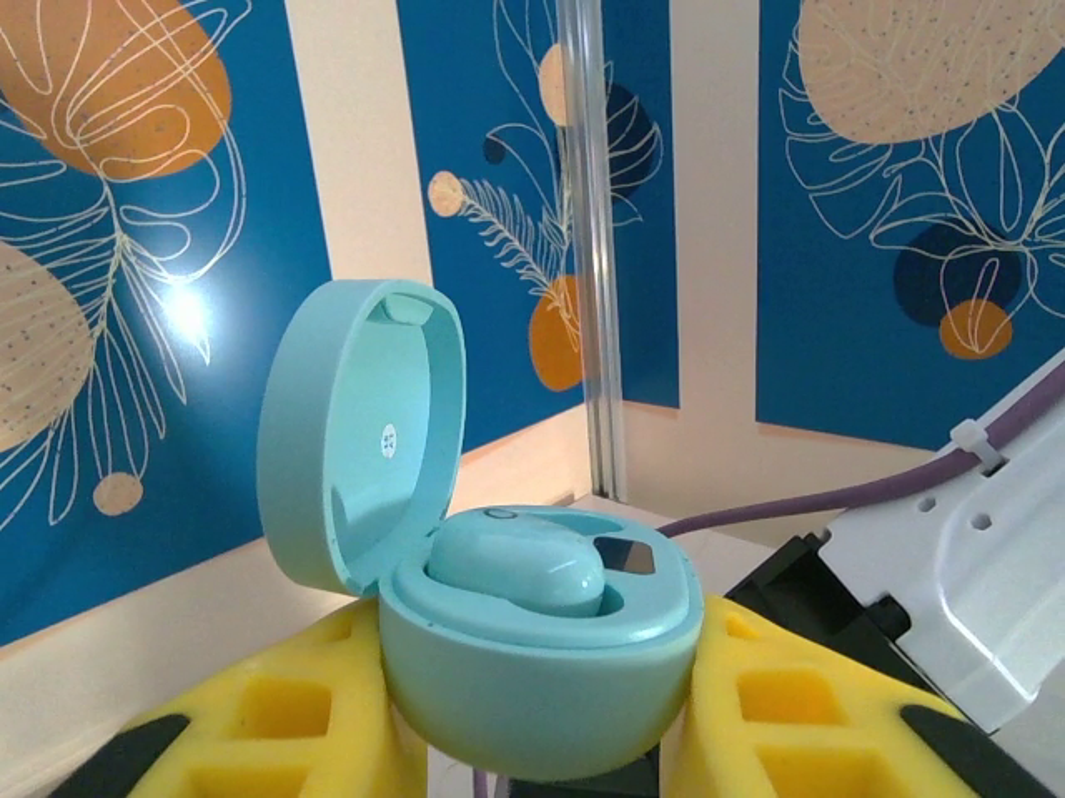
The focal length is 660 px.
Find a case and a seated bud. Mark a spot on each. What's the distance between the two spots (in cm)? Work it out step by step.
Case: at (533, 665), depth ~ 6.2 cm
Seated bud: at (515, 576), depth ~ 7.2 cm
Offset across the image ~ 0.6 cm
Depth offset = 7.2 - 6.2 = 1.0 cm
Distance = sqrt(offset across the image**2 + depth offset**2) = sqrt(0.6**2 + 1.0**2) = 1.2 cm
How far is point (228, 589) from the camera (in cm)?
61.8
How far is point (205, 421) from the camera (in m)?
0.585
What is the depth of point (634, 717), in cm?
6.5
